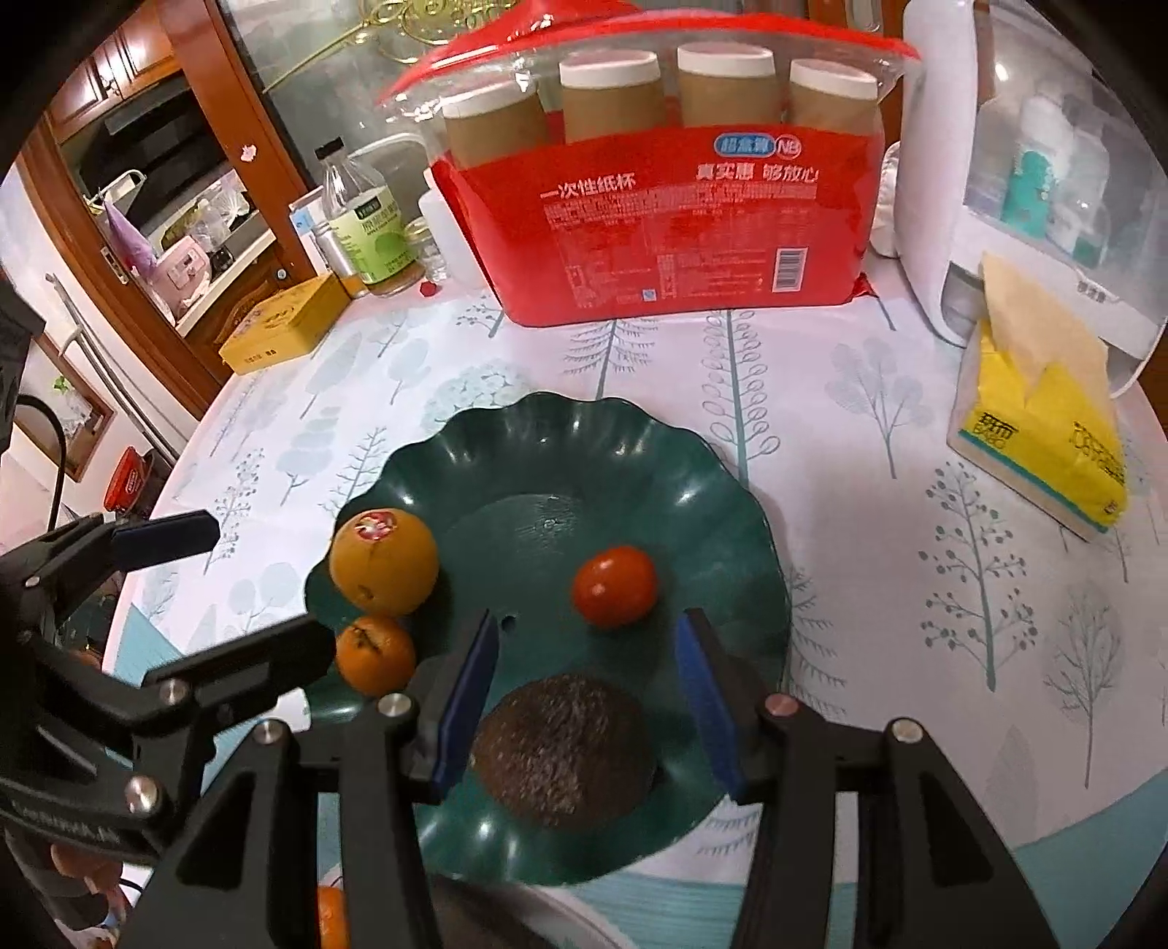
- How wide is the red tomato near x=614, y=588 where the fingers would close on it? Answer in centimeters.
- A gripper closing on the red tomato near x=614, y=588 needs an opening of about 3.6 centimetres.
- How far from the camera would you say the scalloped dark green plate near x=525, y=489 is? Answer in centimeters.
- The estimated depth of the scalloped dark green plate near x=525, y=489 from the camera is 24.0 centimetres.
